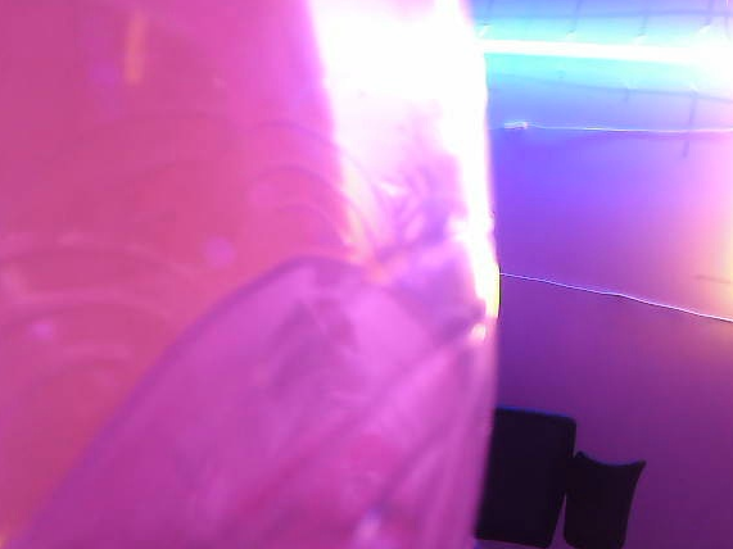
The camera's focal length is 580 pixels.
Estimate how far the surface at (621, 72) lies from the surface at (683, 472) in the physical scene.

1115 millimeters

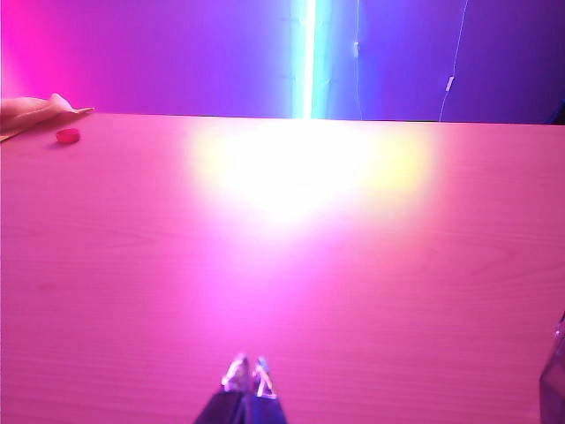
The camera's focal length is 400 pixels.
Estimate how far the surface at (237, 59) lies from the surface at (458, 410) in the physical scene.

1781 millimeters

